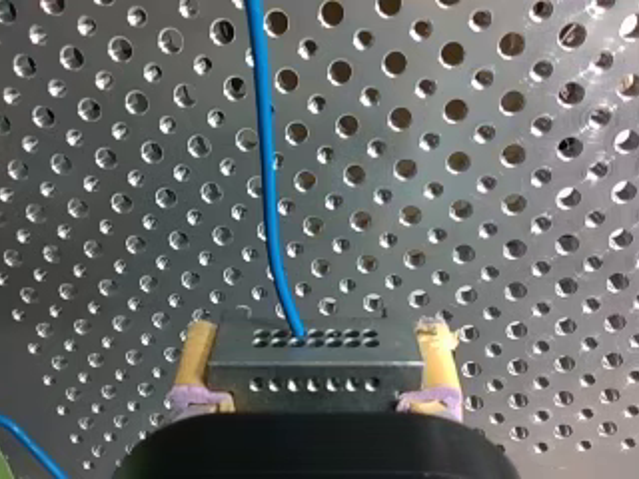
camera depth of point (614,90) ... 22.0 cm
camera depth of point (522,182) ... 23.8 cm
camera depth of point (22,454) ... 33.2 cm
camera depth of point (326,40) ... 22.0 cm
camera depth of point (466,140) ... 23.2 cm
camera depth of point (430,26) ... 21.6 cm
